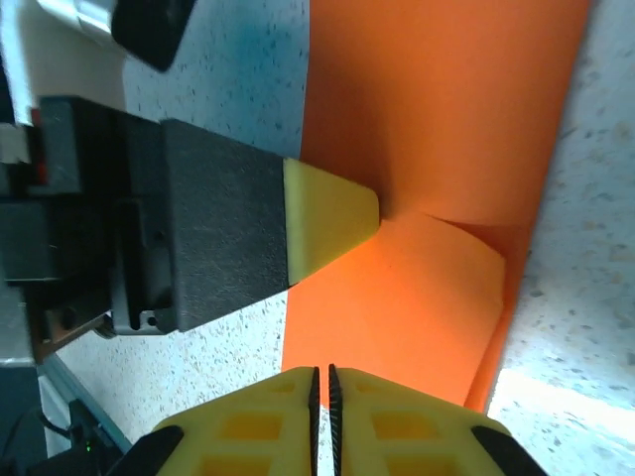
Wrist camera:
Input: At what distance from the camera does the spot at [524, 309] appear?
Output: 114 mm
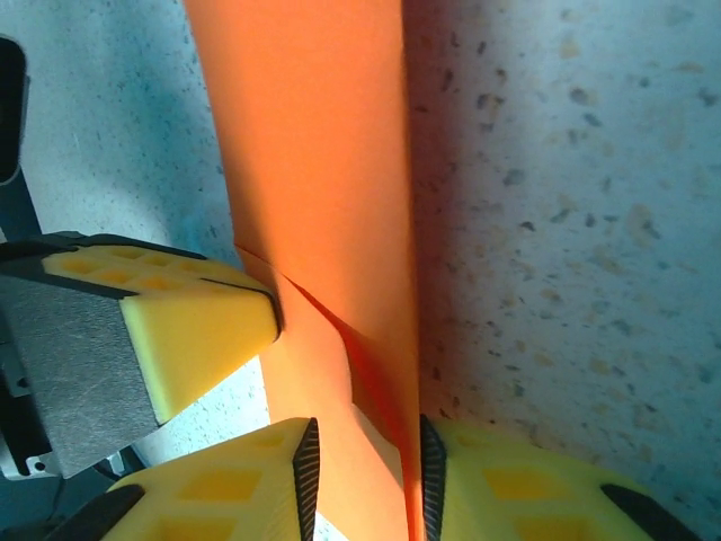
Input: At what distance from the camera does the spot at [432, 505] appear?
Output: 78 mm
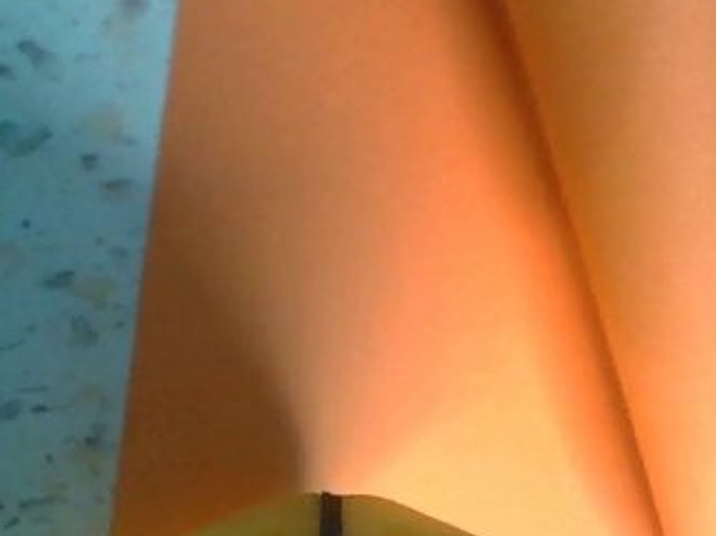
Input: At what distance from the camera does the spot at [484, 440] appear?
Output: 106 mm
